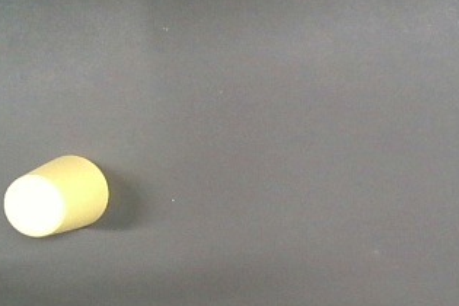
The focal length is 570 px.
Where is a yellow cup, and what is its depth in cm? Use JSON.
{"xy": [59, 198], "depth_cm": 50.6}
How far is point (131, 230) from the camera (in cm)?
59.3
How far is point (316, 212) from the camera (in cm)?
58.2
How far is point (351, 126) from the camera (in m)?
0.56
